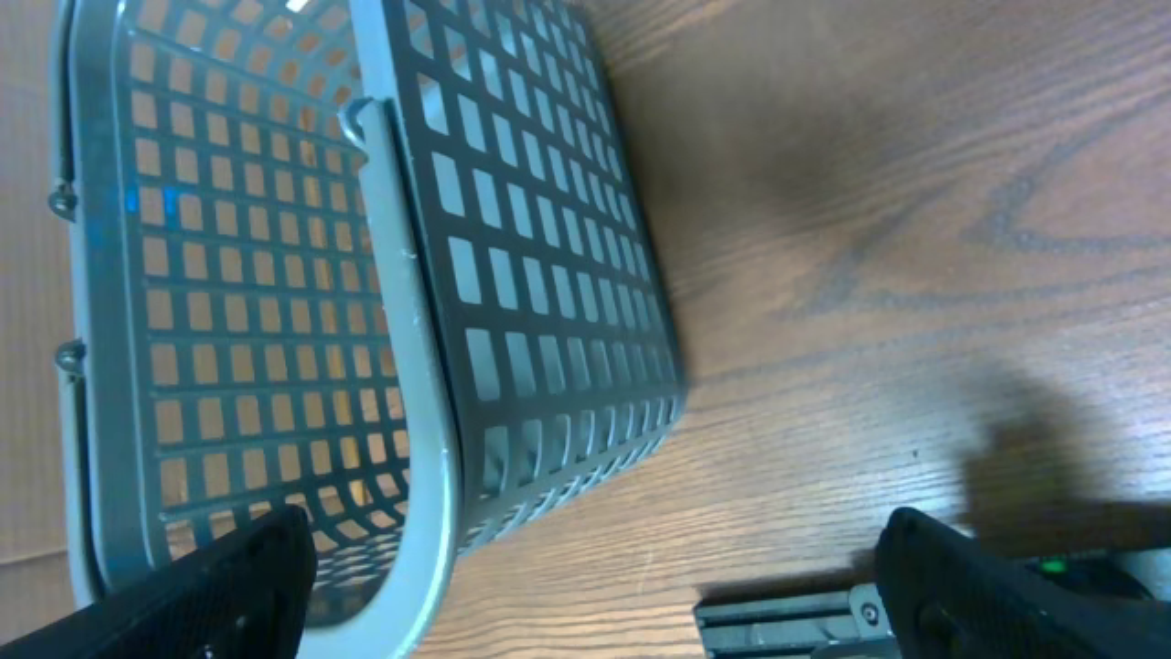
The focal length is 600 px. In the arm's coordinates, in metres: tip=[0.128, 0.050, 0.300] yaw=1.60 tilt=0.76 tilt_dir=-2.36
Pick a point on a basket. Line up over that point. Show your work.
Basket: at (452, 348)
Where the gripper would land: (871, 420)
Offset right in the picture ≈ -0.074 m
Offset up in the picture ≈ 0.033 m
Picture right, in the arm's axes = (cos(yaw), sin(yaw)) = (cos(1.60), sin(1.60)) = (-0.029, 1.000)
Picture up, in the arm's axes = (-sin(yaw), cos(yaw)) = (-1.000, -0.029)
Move = offset right · picture right + offset up · picture up = -0.074 · (-0.029, 1.000) + 0.033 · (-1.000, -0.029) = (-0.031, -0.075) m
New position = tip + move = (0.128, 0.050) + (-0.031, -0.075) = (0.097, -0.025) m
Distance to move = √((-0.031)² + (-0.075)²) = 0.081 m
Lined up already (within 0.02 m)? 0.081 ≥ 0.02, so no
